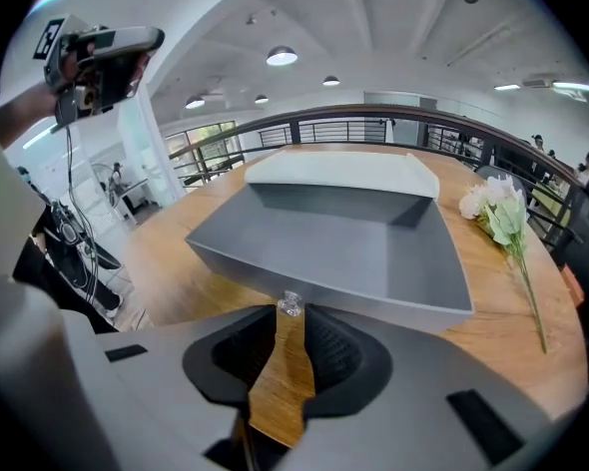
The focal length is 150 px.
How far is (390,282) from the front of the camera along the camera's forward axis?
13.6 centimetres

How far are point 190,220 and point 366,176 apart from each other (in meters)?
0.354

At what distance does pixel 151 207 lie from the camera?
3096mm

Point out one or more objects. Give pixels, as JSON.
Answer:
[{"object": "small clear knob", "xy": [291, 302]}]

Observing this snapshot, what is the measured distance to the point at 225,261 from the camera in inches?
5.38

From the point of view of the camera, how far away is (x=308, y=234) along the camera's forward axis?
0.187 m

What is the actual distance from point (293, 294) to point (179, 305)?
143mm

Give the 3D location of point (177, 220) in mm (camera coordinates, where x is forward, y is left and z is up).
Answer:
(313, 288, 37)

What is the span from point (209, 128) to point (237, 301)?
7.174 m

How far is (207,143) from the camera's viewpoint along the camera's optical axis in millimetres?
1352

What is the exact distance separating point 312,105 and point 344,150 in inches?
265.94

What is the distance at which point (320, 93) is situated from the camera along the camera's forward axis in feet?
15.219

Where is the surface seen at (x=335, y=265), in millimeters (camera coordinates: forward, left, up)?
(154, -43, -32)

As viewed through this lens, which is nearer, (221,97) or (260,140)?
(221,97)

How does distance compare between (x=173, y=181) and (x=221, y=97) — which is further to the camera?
(x=221, y=97)

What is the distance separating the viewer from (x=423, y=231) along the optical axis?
0.505ft

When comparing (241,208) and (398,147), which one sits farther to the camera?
(398,147)

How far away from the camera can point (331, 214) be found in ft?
0.662
